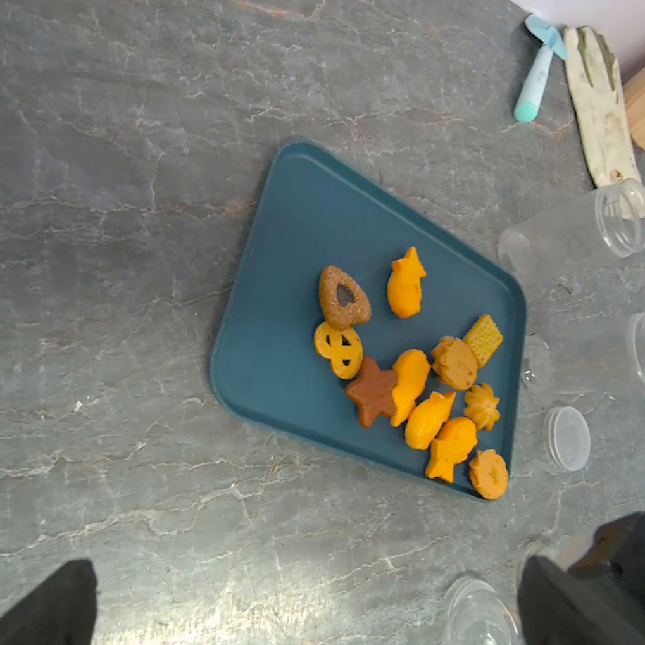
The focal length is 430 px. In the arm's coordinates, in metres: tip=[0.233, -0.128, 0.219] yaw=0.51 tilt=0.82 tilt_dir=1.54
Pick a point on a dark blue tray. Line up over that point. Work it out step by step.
Dark blue tray: pixel (290, 245)
Going straight down, the gripper lands at: (142, 492)
Offset right in the image ≈ 0.098 m
Offset up in the image ≈ 0.170 m
Image right, in the arm's axes = (cos(yaw), sin(yaw)) = (cos(0.51), sin(0.51)) = (0.873, 0.488)
Image up, in the arm's axes = (-sin(yaw), cos(yaw)) = (-0.488, 0.873)
Move = offset right · image right + offset up · image up = 0.098 · (0.873, 0.488) + 0.170 · (-0.488, 0.873) = (0.003, 0.196) m
Goal = tip + move = (0.233, -0.128) + (0.003, 0.196) = (0.236, 0.068) m
Distance to move = √(0.003² + 0.196²) = 0.196 m
Lined up already (within 0.02 m)? 0.196 ≥ 0.02, so no
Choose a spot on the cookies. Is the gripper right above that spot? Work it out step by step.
Cookies: pixel (407, 375)
Going straight down, the gripper lands at: (142, 492)
Offset right in the image ≈ 0.199 m
Offset up in the image ≈ 0.078 m
Image right, in the arm's axes = (cos(yaw), sin(yaw)) = (cos(0.51), sin(0.51)) = (0.873, 0.488)
Image up, in the arm's axes = (-sin(yaw), cos(yaw)) = (-0.488, 0.873)
Move = offset right · image right + offset up · image up = 0.199 · (0.873, 0.488) + 0.078 · (-0.488, 0.873) = (0.136, 0.165) m
Goal = tip + move = (0.233, -0.128) + (0.136, 0.165) = (0.369, 0.037) m
Distance to move = √(0.136² + 0.165²) = 0.214 m
Lined up (within 0.02 m)? 0.214 ≥ 0.02, so no
